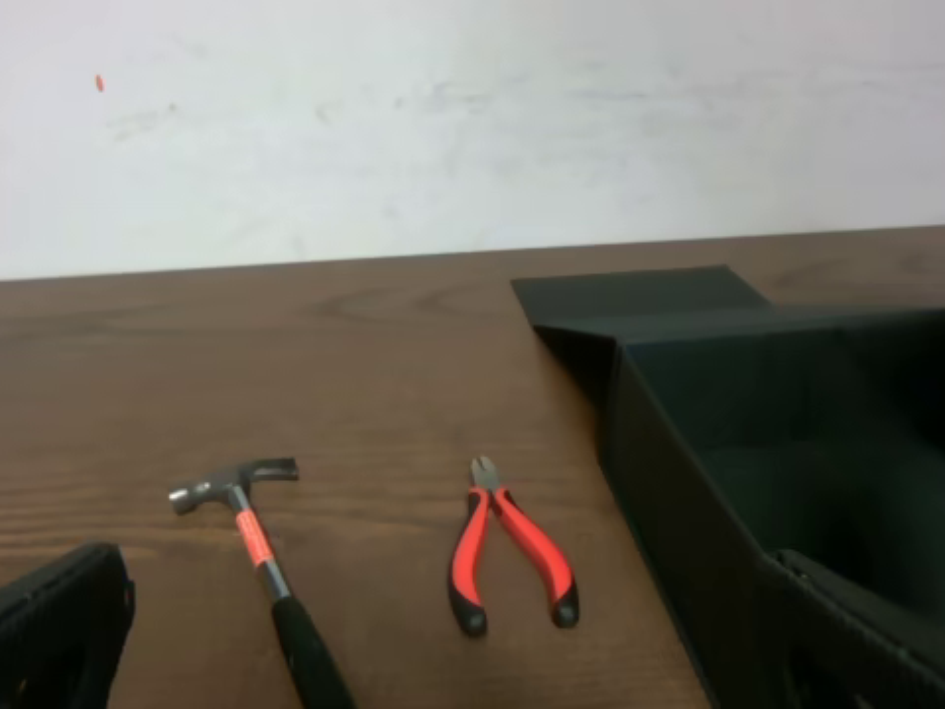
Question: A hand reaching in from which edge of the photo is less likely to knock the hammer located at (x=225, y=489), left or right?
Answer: Right

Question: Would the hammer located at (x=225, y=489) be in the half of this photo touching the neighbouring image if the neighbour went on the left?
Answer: Yes

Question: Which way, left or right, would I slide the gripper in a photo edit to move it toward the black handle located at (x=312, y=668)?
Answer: Left

